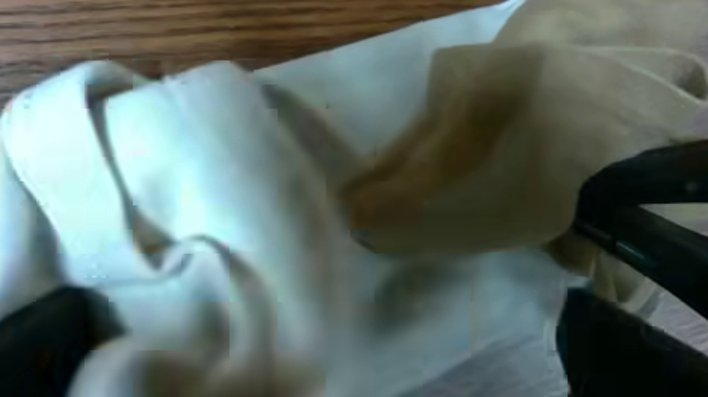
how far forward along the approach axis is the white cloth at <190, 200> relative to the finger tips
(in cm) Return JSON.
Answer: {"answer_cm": 1.7}
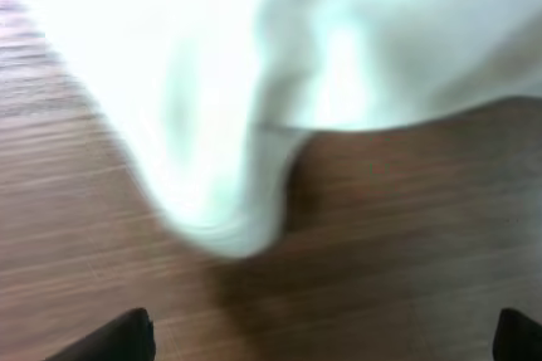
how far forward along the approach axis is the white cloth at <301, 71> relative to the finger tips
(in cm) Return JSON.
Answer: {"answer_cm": 3.8}
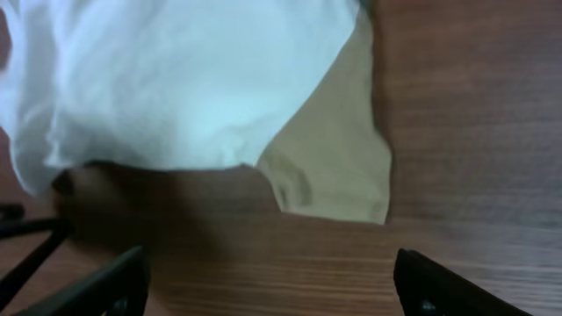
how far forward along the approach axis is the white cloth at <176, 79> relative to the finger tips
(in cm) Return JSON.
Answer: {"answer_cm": 16.3}
